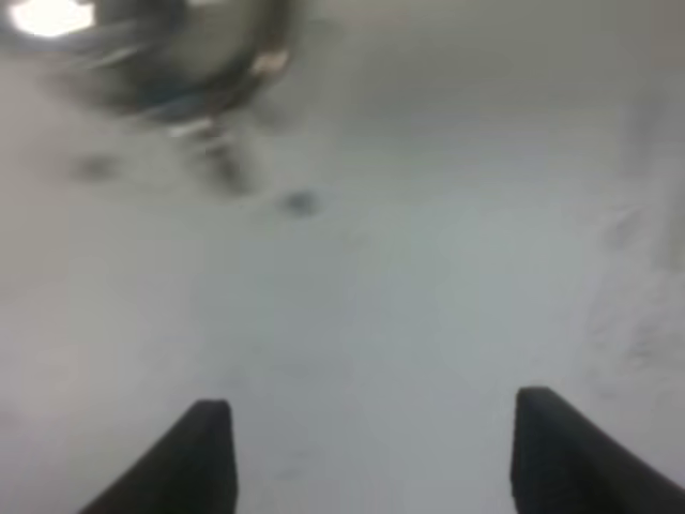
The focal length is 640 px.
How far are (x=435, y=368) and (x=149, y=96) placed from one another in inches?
5.67

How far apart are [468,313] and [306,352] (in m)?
0.064

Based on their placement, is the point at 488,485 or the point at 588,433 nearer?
the point at 588,433

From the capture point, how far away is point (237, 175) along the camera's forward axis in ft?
0.754

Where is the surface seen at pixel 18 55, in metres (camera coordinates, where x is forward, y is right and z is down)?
(0.214, -0.106, -0.068)

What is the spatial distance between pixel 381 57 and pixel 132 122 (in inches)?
3.51

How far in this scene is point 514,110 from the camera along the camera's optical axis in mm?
236

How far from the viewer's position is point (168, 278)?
234 millimetres

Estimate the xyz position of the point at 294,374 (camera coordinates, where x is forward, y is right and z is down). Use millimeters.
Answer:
(245, -17, 43)

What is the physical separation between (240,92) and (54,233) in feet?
0.267

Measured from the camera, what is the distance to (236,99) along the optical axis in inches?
8.85

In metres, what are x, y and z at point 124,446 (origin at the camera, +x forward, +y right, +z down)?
(0.243, -0.080, 0.069)

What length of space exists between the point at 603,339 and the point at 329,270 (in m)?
0.112

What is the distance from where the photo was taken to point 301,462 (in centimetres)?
25.1

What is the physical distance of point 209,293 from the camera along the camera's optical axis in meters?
0.236

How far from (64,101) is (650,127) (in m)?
0.209

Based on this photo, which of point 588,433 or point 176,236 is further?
point 176,236

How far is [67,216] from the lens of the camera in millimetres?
226

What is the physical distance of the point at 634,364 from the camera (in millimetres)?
259

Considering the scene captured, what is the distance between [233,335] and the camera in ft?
0.787
